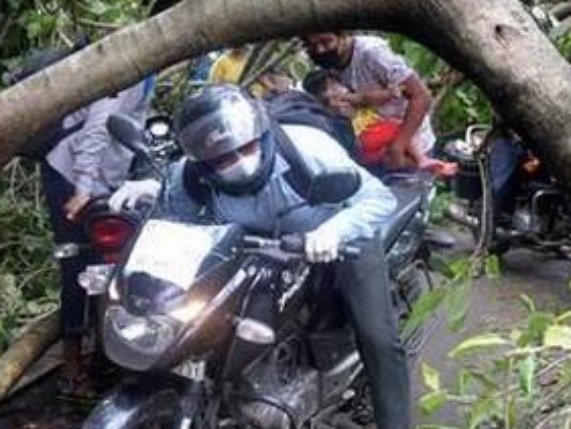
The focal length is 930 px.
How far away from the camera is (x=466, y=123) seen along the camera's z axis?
242 inches

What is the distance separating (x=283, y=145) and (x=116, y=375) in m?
1.61

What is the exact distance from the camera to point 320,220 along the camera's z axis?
3.38m

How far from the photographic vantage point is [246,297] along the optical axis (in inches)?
129

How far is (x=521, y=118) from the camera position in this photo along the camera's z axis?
7.33 feet

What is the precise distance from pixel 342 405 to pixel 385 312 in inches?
24.9

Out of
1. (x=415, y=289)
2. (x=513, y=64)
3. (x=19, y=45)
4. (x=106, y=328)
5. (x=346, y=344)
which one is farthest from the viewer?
(x=19, y=45)

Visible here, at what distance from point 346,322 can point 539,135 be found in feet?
5.65

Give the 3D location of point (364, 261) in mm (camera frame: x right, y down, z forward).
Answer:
(298, 174, 3481)

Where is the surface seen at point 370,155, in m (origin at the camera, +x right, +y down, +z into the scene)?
(0.43, -0.29, 4.64)

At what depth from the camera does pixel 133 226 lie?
404 centimetres

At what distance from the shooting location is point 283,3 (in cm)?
245

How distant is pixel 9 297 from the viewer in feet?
17.0

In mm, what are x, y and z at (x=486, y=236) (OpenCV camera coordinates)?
(505, 58, 2307)

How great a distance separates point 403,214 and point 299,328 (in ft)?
2.42

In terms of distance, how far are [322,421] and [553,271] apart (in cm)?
316

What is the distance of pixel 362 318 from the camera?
11.5 feet

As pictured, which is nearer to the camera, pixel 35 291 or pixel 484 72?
pixel 484 72

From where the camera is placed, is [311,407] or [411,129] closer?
[311,407]

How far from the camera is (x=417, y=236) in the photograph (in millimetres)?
4389

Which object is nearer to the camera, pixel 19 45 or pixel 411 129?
pixel 411 129

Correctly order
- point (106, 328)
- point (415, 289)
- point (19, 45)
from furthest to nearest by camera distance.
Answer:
point (19, 45) > point (415, 289) > point (106, 328)

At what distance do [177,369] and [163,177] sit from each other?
99cm
